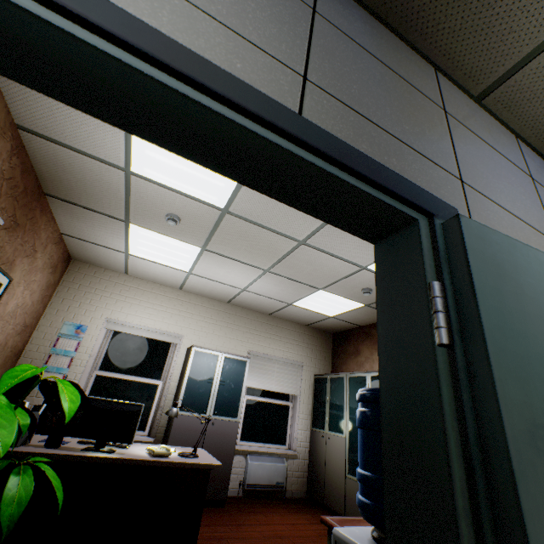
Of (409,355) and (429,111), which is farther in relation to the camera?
(429,111)

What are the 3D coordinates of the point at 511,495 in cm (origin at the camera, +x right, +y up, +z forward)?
(48, -45, 55)

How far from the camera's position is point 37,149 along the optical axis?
101 inches

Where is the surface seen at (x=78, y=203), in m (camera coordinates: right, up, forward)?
(-2.32, 0.82, 3.26)

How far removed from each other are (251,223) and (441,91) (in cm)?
208

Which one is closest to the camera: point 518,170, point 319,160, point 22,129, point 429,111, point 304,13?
point 319,160

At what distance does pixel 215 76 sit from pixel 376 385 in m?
4.80

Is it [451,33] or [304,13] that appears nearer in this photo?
[304,13]

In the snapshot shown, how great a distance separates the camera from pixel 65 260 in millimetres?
4535

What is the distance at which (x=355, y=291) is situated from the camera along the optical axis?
4.43 m

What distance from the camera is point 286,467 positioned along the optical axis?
5.09 meters

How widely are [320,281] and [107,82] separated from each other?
385cm

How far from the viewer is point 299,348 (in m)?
6.24

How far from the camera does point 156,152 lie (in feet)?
7.86

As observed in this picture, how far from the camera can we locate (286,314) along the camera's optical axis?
594 centimetres

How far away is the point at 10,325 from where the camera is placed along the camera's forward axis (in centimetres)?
345

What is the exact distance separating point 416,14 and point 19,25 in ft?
5.55

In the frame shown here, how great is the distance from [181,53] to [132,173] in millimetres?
2396

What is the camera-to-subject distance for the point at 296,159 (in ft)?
2.52

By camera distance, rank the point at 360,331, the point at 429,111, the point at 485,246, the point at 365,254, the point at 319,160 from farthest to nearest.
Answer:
the point at 360,331
the point at 365,254
the point at 429,111
the point at 485,246
the point at 319,160

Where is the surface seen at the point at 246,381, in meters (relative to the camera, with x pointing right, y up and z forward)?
(-0.47, -1.97, 4.90)

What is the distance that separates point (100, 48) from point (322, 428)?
19.7ft

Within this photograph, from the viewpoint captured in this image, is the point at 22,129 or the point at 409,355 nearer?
the point at 409,355
